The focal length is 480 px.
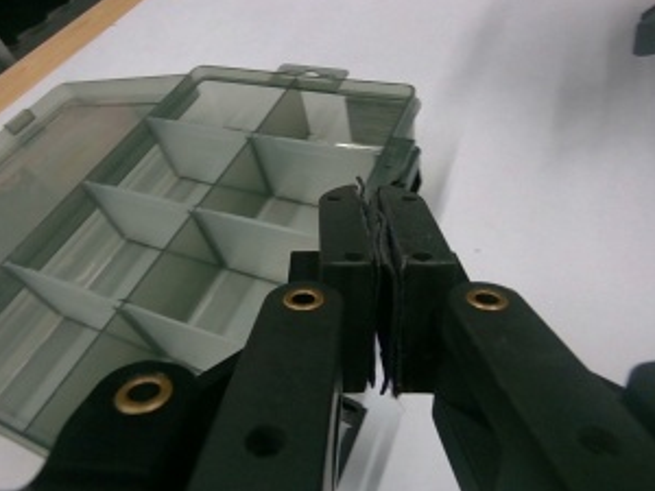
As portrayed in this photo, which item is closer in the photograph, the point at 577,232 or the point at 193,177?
the point at 577,232

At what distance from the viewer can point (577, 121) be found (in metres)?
0.252

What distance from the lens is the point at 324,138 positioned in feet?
0.880

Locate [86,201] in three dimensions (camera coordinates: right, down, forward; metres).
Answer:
(-0.113, -0.020, 0.223)

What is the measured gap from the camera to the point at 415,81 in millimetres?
298

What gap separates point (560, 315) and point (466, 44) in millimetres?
210

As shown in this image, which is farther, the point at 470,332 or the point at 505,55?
the point at 505,55

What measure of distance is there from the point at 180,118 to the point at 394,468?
208mm

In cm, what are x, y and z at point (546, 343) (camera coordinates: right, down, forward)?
(3.1, 1.4, 6.6)

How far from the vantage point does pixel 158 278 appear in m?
0.183

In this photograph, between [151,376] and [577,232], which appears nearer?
[151,376]

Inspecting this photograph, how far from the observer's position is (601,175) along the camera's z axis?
0.739ft

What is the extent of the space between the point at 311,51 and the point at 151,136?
0.149 m

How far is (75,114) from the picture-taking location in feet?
1.063

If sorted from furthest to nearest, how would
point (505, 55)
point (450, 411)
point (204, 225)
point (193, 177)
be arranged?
point (505, 55)
point (193, 177)
point (204, 225)
point (450, 411)

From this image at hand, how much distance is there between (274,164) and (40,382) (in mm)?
140

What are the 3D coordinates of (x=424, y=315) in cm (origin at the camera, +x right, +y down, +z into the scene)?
(1.7, 1.2, 8.4)

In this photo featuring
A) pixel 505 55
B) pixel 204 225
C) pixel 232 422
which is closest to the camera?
pixel 232 422

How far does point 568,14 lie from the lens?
12.64 inches

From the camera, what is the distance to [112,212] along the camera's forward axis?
229 mm

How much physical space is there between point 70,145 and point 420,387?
0.975 feet

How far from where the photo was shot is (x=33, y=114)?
0.331 meters

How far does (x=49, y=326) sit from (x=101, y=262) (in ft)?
0.125
